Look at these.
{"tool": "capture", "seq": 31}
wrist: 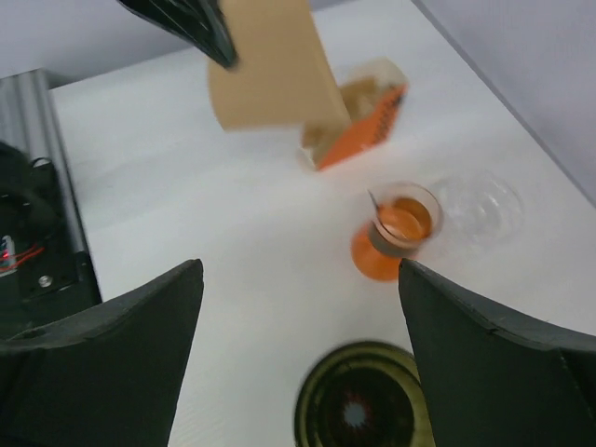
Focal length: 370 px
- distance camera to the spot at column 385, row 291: 48.6 centimeters
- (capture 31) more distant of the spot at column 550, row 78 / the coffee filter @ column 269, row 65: the spot at column 550, row 78
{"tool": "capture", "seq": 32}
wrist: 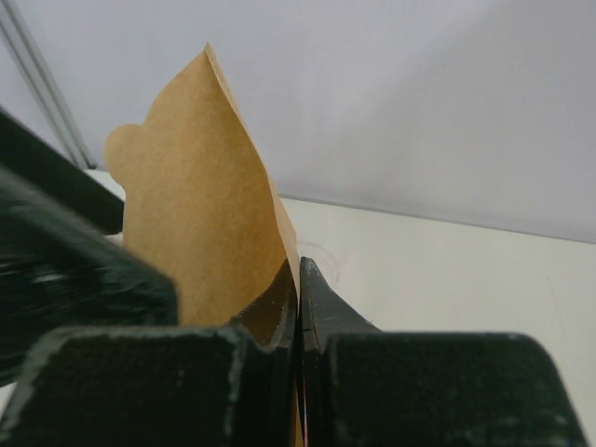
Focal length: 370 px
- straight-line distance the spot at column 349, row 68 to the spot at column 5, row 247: 50.7 centimeters
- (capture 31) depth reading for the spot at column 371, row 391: 30.8 centimeters
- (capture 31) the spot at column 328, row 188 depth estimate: 54.9 centimeters
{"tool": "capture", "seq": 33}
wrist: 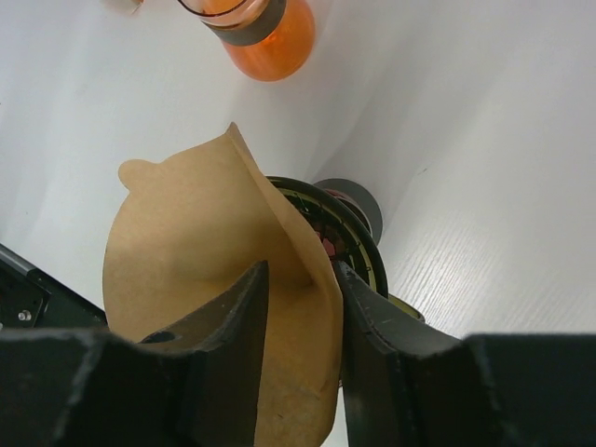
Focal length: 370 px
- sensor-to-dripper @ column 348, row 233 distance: 16.0 centimeters
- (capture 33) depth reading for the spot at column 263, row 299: 13.1 centimeters
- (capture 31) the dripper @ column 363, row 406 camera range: 31.8 centimeters
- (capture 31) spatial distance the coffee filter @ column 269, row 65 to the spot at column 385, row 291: 33.6 centimeters
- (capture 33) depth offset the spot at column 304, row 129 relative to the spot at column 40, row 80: -6.7 centimeters
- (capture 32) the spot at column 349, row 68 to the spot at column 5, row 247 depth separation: 43.9 centimeters
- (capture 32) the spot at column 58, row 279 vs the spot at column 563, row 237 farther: the spot at column 563, row 237
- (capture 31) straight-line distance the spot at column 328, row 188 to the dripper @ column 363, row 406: 31.6 centimeters
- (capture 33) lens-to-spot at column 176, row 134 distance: 39.5 centimeters
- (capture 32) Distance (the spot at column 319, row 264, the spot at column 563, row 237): 43.1 centimeters
